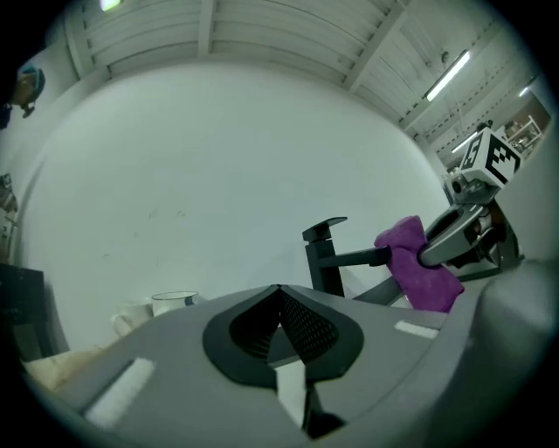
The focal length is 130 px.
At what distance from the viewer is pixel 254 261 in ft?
0.846

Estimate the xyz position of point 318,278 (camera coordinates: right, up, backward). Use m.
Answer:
(0.068, -0.100, -0.217)

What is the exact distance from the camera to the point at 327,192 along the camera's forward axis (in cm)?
37.8

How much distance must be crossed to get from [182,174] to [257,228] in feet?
0.751

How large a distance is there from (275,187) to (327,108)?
78.1 cm

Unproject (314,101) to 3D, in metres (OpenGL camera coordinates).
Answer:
(0.221, 0.765, -0.643)

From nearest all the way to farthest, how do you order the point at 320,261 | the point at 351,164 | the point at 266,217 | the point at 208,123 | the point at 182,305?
the point at 182,305 < the point at 320,261 < the point at 266,217 < the point at 208,123 < the point at 351,164

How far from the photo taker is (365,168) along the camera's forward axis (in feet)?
1.643

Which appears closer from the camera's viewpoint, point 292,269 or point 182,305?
point 182,305

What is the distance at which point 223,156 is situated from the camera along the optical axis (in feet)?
1.044

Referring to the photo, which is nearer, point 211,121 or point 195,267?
point 195,267

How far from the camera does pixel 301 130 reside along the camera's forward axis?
0.456 meters

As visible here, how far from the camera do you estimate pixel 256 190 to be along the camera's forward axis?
0.312 meters

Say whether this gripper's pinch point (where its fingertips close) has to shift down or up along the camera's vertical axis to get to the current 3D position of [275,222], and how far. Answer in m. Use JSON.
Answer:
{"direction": "up", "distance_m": 0.052}

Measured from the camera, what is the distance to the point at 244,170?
1.058 ft

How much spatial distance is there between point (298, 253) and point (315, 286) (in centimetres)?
8.5

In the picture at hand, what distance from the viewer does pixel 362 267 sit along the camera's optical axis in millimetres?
321

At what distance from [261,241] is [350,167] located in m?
0.450

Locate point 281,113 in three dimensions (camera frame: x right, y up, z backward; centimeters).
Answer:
(0.8, 46.7, -47.0)

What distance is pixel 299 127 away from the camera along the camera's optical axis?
461mm

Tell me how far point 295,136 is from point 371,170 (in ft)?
1.257

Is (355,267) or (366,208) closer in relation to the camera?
(355,267)

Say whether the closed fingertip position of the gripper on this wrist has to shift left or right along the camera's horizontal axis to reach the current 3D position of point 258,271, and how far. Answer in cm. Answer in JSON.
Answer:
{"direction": "left", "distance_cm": 5.2}

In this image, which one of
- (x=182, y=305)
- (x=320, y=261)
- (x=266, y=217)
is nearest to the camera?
(x=182, y=305)

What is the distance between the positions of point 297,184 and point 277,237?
6.44 inches

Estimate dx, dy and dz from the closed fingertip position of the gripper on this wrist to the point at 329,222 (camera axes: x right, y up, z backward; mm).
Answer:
(71, 53, -91)

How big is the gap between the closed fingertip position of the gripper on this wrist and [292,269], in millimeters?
172
